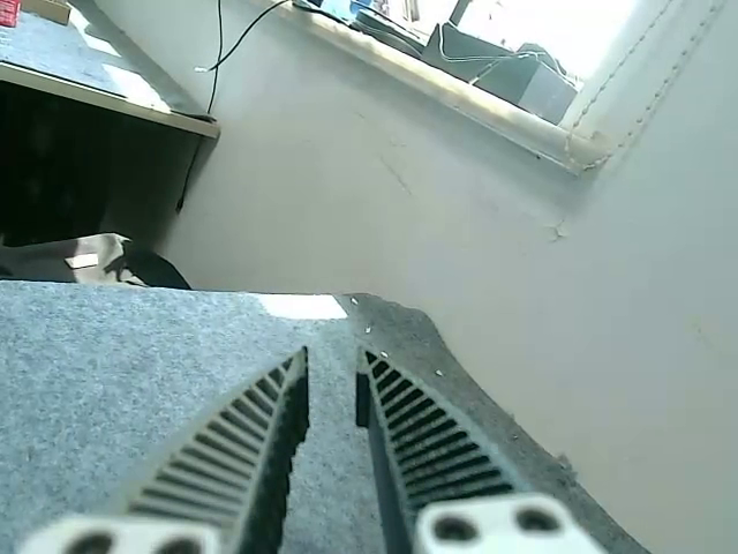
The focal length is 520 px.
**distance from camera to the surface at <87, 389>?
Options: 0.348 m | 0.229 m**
0.348 m

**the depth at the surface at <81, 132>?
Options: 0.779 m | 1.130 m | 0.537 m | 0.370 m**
1.130 m

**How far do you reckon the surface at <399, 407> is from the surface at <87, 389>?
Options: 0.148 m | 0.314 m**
0.314 m

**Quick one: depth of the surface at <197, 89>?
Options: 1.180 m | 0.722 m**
1.180 m

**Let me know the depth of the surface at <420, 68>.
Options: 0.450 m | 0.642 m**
0.642 m

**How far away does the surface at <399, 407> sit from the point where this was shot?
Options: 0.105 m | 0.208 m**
0.105 m

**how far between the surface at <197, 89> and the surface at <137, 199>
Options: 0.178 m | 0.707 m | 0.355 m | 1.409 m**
0.355 m

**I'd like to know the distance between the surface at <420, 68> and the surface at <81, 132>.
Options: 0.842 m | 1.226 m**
0.842 m

